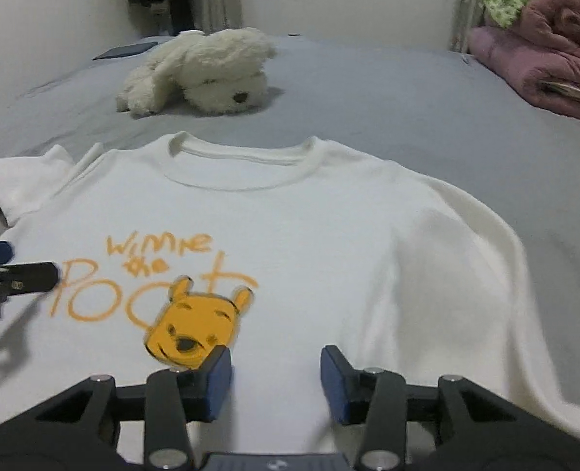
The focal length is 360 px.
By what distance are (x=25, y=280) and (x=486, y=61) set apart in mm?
1106

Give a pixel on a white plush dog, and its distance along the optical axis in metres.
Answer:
[203,71], 0.419 metres

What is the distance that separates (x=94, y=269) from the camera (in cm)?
20.6

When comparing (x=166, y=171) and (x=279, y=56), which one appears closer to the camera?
(x=166, y=171)

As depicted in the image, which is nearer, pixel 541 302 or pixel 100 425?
pixel 100 425

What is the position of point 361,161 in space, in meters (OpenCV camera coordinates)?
(0.058, -0.061, 0.289)

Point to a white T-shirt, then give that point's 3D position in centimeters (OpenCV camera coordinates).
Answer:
(320, 236), at (1.9, 0.0, 22.6)

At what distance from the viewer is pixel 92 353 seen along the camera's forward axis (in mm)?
156

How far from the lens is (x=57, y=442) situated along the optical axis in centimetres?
5.0

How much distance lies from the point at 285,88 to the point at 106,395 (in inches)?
21.55

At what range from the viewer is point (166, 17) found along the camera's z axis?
6.850ft

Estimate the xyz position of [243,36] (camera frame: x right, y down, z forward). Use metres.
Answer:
(-0.058, -0.262, 0.421)

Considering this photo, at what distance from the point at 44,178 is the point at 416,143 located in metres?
0.388

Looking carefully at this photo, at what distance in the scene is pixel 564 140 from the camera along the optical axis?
1.401 ft

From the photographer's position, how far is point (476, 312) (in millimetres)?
141

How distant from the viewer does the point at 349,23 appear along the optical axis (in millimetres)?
2009

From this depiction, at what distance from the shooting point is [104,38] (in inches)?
70.28

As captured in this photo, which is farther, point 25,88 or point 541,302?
point 25,88

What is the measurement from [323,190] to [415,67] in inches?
25.77
